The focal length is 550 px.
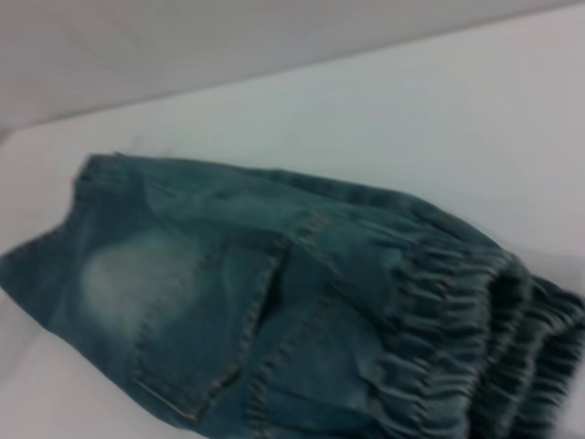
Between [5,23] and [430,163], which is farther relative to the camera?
[5,23]

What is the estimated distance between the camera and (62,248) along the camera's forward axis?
0.55 m

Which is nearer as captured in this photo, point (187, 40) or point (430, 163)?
point (430, 163)

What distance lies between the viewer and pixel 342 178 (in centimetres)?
40.3

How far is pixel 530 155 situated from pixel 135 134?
0.45 metres

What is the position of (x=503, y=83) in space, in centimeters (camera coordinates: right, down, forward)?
(13.2, -8.8, 36.0)

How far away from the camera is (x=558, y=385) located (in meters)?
0.25

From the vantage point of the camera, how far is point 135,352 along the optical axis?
15.87 inches

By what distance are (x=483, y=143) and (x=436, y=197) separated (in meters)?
0.04

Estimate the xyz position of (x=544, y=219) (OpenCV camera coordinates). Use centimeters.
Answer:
(13.2, -0.1, 29.9)

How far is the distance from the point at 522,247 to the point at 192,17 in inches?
13.08

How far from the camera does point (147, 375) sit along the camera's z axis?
38.4cm

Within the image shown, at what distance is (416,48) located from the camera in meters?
0.42

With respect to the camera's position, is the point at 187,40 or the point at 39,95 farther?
the point at 39,95

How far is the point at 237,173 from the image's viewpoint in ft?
1.52

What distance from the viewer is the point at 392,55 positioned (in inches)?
17.16

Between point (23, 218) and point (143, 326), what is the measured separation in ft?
1.22

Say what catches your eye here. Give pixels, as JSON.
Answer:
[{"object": "waist", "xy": [475, 339]}, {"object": "shorts", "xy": [228, 284]}]
